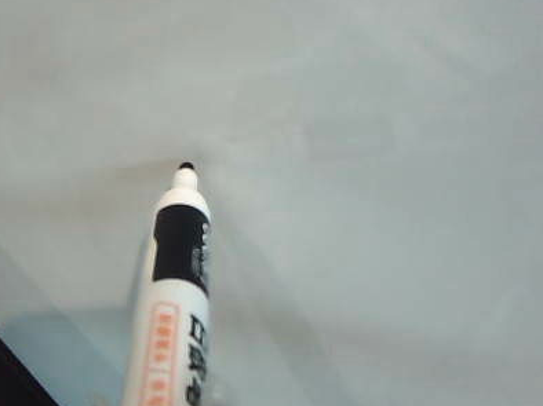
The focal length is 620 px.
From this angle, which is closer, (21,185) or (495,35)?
(495,35)

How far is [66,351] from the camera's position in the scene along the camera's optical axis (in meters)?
0.283

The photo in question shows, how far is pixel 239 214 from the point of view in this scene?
0.183 m

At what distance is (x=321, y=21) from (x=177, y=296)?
0.071m

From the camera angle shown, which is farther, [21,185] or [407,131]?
[21,185]

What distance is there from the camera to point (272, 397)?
208mm

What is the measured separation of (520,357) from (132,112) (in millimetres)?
125

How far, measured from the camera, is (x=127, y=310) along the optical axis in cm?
23.8

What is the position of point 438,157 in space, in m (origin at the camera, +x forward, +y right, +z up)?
(0.141, 0.036, 0.010)

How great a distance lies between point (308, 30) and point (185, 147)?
5.7 centimetres

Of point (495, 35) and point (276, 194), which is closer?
point (495, 35)

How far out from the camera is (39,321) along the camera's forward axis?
11.31 inches

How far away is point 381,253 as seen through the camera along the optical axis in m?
0.160

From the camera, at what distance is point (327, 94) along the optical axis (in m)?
0.150

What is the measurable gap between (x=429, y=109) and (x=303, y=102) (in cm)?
3.1

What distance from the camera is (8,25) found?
0.690 feet

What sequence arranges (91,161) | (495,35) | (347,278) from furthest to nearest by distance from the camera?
(91,161)
(347,278)
(495,35)

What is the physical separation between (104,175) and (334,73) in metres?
0.101

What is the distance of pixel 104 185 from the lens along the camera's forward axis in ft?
0.707

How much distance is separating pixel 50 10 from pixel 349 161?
0.111 m

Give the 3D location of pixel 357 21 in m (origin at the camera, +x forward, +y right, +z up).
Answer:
(0.138, 0.019, 0.040)

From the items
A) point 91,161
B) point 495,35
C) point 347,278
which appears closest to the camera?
point 495,35

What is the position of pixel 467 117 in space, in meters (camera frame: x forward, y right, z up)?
(0.133, 0.040, 0.018)
